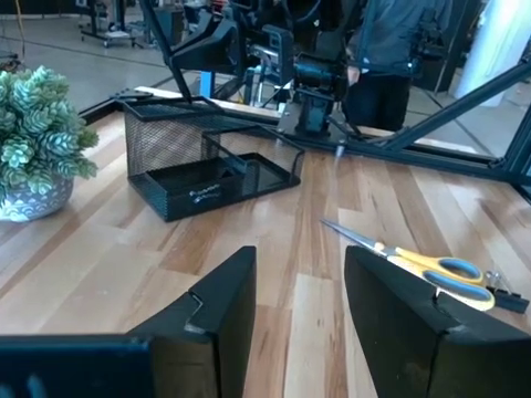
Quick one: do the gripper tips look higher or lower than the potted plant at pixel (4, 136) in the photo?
lower

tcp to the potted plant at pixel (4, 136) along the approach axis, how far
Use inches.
8

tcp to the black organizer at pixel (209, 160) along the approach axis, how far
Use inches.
14

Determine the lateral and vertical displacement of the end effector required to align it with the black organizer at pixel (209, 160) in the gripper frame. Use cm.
left 9; down 5

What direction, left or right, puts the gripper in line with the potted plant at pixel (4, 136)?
left

